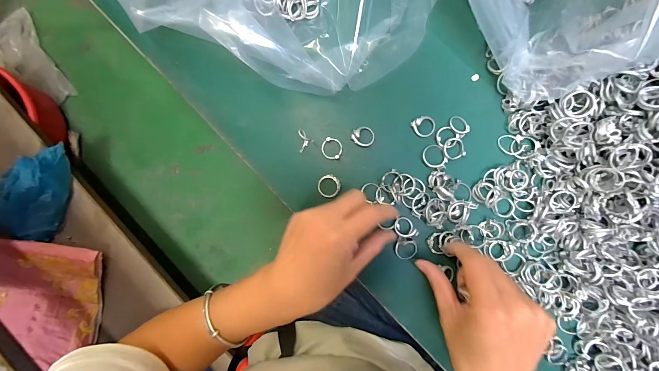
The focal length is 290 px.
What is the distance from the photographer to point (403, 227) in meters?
0.287

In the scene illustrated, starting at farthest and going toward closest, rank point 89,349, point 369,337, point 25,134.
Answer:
point 25,134, point 369,337, point 89,349

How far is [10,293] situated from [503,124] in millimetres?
1274

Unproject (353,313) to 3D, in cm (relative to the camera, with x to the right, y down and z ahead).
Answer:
(3.4, 17.8, 40.3)

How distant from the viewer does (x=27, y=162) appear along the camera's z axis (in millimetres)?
757

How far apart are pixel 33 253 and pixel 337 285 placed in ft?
3.117

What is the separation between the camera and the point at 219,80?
28.5 cm

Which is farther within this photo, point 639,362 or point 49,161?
point 49,161

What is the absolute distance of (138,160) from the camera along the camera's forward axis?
1.053 metres

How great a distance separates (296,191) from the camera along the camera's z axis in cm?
29.5

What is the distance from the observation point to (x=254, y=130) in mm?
289

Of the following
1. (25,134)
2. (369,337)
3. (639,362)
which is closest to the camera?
(639,362)

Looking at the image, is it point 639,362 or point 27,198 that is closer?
point 639,362

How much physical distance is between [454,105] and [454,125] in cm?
2.0

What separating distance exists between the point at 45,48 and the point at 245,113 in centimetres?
123.8

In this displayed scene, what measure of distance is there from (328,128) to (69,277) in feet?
3.141

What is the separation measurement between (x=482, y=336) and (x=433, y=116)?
0.192 meters

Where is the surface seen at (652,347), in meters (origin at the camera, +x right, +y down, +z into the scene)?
(0.285, 0.143, 0.255)

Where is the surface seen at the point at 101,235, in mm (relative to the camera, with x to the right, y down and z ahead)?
(-665, 146, 843)

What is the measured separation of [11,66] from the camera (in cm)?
99.0

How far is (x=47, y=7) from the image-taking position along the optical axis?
973mm

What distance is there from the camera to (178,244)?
105.9 cm
